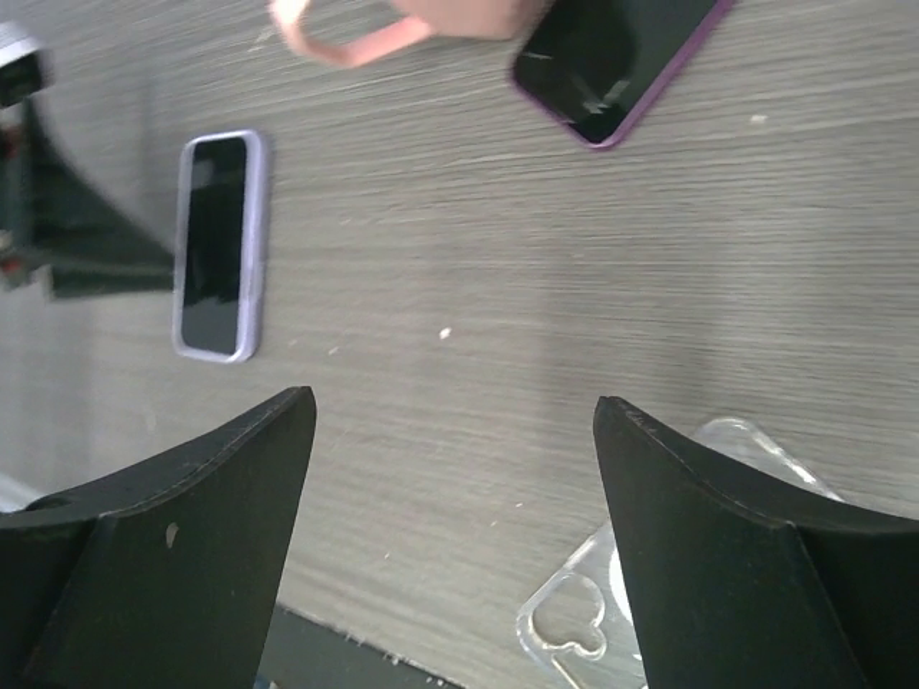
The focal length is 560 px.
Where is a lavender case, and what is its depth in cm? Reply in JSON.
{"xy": [218, 244], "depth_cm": 37.3}
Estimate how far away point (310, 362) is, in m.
0.350
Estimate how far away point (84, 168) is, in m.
0.477
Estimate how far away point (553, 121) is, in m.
0.269
